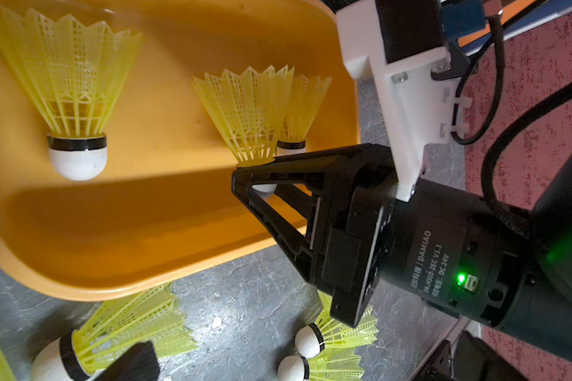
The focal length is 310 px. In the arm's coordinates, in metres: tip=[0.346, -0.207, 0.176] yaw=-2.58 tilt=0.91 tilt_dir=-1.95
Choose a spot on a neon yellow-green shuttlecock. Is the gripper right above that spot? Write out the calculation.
Neon yellow-green shuttlecock: pixel (145, 316)
Spot straight below the gripper: (173, 284)
Offset right in the image ≈ -0.007 m
Offset up in the image ≈ -0.019 m
Image right, in the arm's axes = (cos(yaw), sin(yaw)) = (cos(-2.58), sin(-2.58)) = (-0.846, -0.533)
Image up, in the arm's axes = (-sin(yaw), cos(yaw)) = (0.533, -0.846)
Move = offset right × image right + offset up × image up = -0.007 × (-0.846, -0.533) + (-0.019) × (0.533, -0.846) = (-0.004, 0.020) m
Target = tip + move = (0.346, -0.207) + (-0.004, 0.020) = (0.342, -0.187) m
Distance to move = √((-0.004)² + 0.020²) = 0.02040 m
Lined up (within 0.02 m)? 0.02040 ≥ 0.02, so no
